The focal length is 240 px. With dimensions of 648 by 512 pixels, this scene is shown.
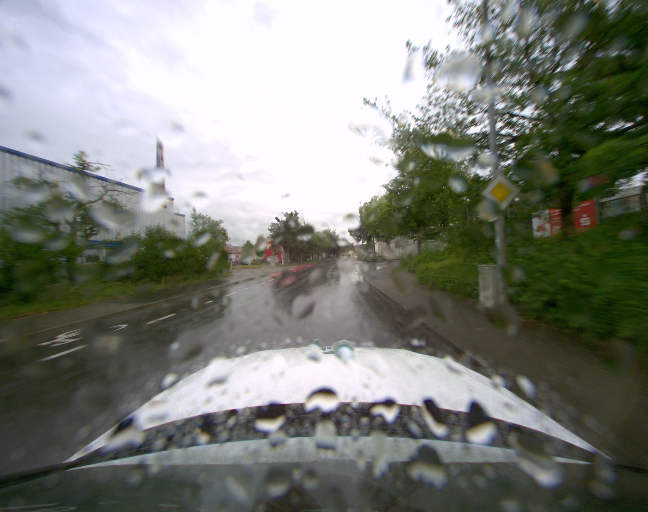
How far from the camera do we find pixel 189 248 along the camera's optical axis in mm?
14487

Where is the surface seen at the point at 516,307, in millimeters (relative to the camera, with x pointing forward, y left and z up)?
(5234, -4064, -1129)

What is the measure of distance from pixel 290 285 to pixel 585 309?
39053 millimetres

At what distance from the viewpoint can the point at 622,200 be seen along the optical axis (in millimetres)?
7791

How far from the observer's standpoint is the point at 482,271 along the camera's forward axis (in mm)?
5819

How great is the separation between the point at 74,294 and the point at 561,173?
1428 cm

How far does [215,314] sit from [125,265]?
6.05 m

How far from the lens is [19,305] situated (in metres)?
6.88

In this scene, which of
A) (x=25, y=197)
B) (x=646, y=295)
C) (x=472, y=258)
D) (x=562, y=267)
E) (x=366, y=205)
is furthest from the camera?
(x=366, y=205)

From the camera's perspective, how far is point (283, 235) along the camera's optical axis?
1664 inches

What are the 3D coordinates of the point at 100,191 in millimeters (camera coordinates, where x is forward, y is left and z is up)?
(10438, 9801, 2668)

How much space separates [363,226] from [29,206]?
3759 centimetres

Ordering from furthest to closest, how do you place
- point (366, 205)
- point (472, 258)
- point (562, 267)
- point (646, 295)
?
1. point (366, 205)
2. point (472, 258)
3. point (562, 267)
4. point (646, 295)

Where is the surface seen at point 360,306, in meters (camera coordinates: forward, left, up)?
(7.15, -0.95, -1.53)

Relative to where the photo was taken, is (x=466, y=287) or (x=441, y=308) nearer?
(x=441, y=308)

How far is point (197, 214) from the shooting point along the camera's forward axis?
27868 mm

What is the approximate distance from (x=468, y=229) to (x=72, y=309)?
12.2 meters

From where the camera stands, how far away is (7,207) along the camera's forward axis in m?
9.35

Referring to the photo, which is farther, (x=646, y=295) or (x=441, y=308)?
(x=441, y=308)

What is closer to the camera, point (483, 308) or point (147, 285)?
point (483, 308)

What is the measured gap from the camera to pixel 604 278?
342 centimetres

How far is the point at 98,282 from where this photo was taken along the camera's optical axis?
32.9 ft

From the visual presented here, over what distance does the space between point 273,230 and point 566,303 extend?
1622 inches
